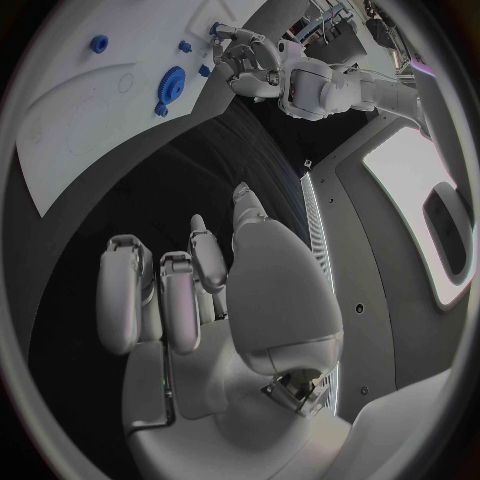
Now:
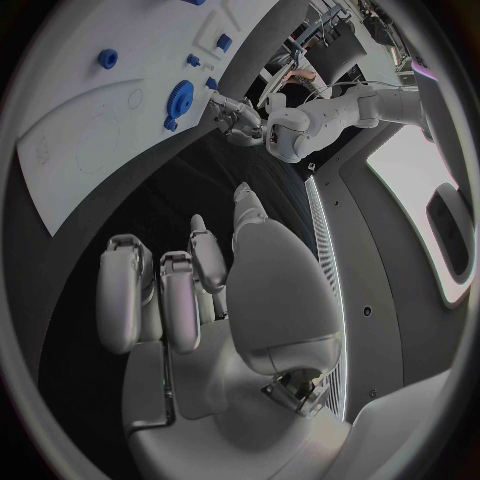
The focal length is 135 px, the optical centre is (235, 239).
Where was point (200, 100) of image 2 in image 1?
[192, 87]
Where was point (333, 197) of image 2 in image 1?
[328, 194]
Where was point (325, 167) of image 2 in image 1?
[321, 164]
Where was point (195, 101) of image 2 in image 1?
[187, 88]
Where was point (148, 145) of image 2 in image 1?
[139, 130]
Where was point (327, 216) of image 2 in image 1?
[322, 213]
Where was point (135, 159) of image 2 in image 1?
[126, 143]
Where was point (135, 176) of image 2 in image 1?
[126, 161]
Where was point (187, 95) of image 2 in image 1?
[178, 81]
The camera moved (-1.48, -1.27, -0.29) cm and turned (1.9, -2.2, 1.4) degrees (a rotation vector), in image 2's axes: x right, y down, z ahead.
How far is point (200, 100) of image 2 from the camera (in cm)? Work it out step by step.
In image 1: (192, 87)
Lens distortion: too large to triangulate
Estimated depth ~ 24.8 cm
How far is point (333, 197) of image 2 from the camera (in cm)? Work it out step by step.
In image 1: (328, 194)
Lens distortion: too large to triangulate
Estimated depth ~ 197.4 cm
